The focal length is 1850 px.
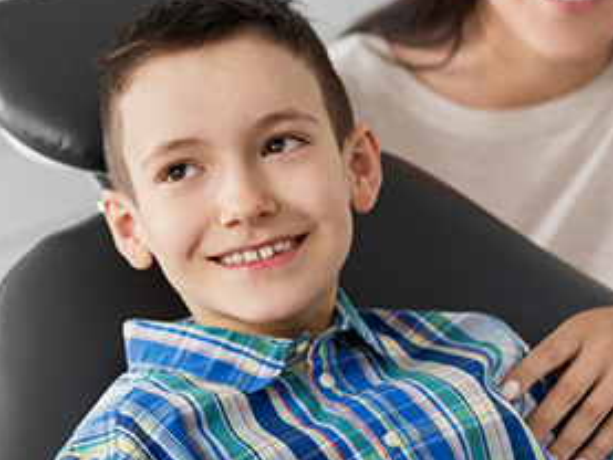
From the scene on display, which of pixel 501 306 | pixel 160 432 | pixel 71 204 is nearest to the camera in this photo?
pixel 160 432

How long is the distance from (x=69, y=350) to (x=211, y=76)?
240mm

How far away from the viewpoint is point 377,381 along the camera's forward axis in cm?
144

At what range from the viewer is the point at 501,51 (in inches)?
73.4

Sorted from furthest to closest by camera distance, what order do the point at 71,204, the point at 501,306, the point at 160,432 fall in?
the point at 71,204
the point at 501,306
the point at 160,432

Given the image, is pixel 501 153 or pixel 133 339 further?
pixel 501 153

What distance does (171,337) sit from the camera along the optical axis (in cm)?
139

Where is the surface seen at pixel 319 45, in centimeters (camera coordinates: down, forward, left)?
(-15, 154, -1)

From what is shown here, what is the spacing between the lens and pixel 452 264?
160 cm

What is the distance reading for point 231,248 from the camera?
1.39 metres

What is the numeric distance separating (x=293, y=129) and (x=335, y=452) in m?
0.26

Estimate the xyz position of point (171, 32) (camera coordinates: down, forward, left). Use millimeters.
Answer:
(-156, 1455, 106)

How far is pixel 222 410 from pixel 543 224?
0.62 meters

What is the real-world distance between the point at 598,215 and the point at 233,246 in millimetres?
592

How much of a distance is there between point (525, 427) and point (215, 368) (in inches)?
9.4

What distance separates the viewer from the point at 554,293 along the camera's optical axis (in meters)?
1.59

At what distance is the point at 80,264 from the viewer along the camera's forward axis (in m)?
1.48

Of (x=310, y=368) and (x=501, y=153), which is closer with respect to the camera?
(x=310, y=368)

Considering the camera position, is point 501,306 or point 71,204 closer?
point 501,306

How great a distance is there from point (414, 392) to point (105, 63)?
0.37 metres

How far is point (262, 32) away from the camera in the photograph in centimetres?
148

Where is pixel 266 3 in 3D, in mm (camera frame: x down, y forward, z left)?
(-186, 1521, 32)

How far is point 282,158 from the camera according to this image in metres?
1.43
